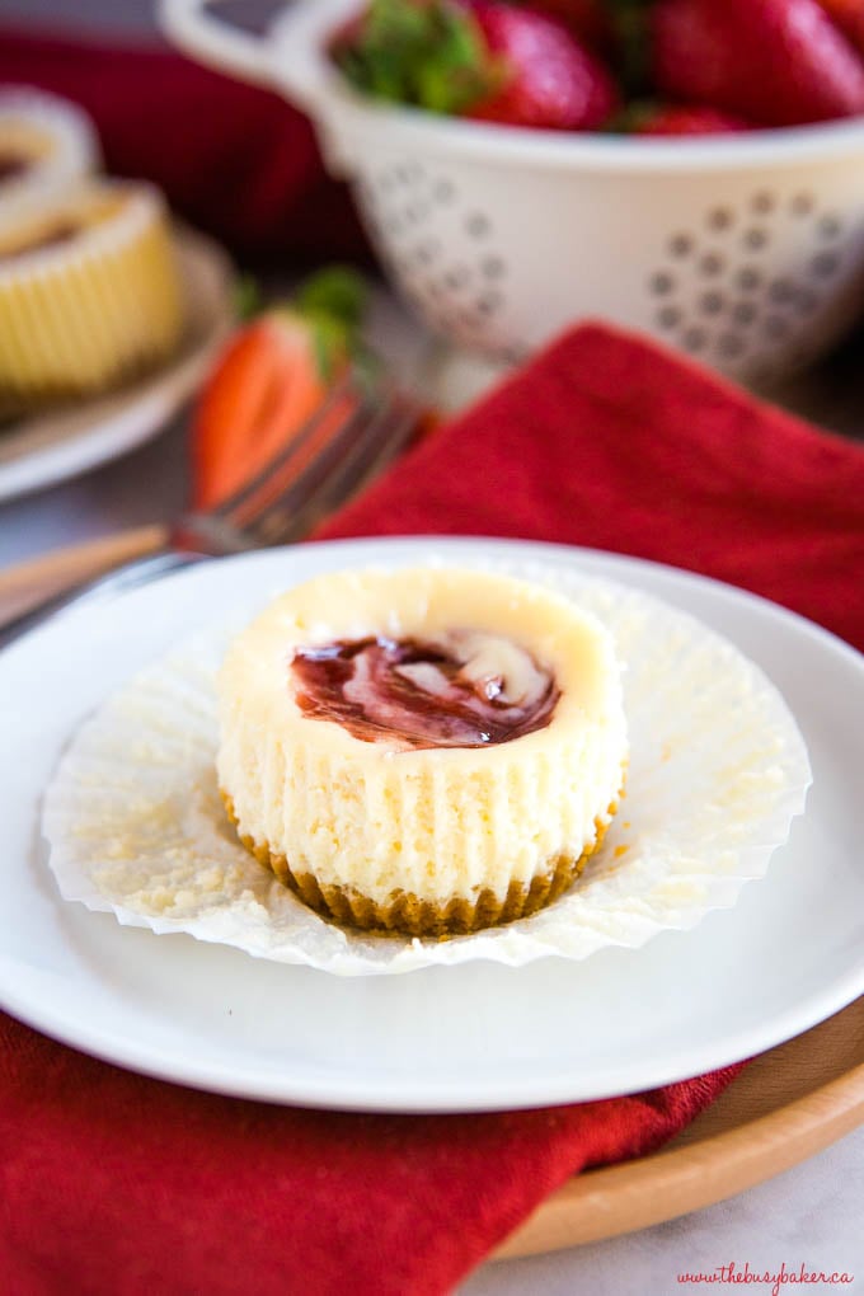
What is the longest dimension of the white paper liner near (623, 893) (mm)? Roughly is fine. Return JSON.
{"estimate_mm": 115}
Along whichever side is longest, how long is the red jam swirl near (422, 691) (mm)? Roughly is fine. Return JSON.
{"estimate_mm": 40}
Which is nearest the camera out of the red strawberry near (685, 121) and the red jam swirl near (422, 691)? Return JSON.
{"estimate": "red jam swirl"}
